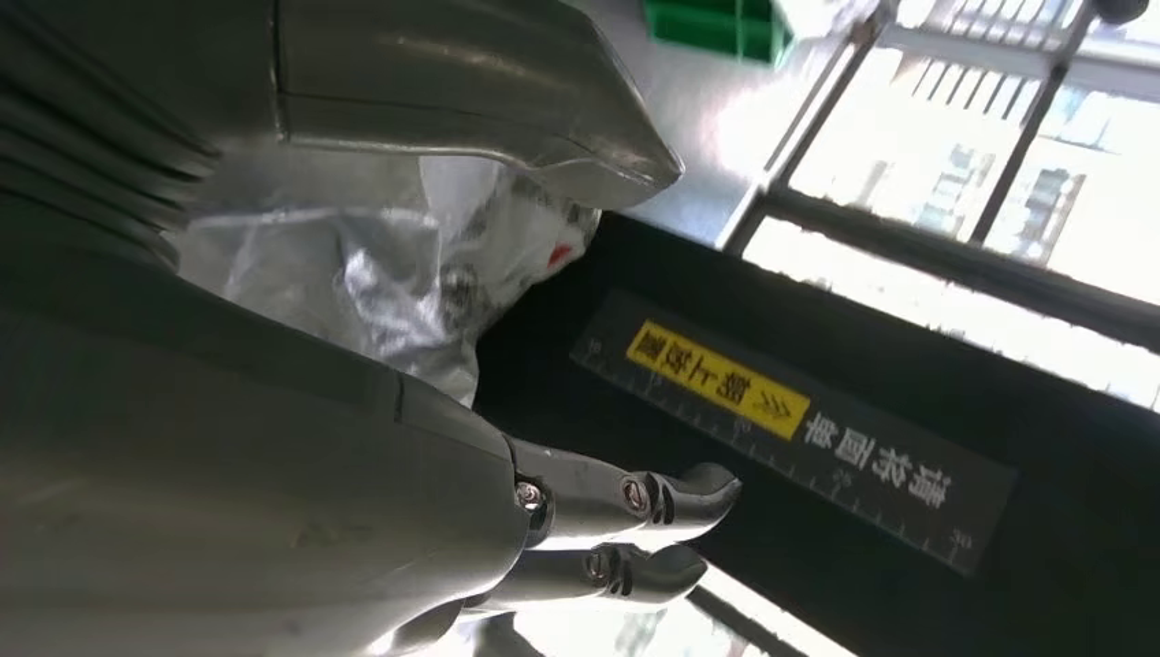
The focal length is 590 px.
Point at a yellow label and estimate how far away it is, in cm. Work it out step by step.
Pixel: (747, 393)
Opposite edges: (634, 337), (801, 420)
Size in the image = sqrt((801 - 634)**2 + (420 - 337)**2) = 186 px
True size ~ 9.0 cm
Distance = focal length * true size / size in the image = 590 * 9.0 / 186 = 28.5 cm
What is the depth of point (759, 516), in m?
0.258
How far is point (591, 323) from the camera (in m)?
0.316
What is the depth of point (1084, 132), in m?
2.696
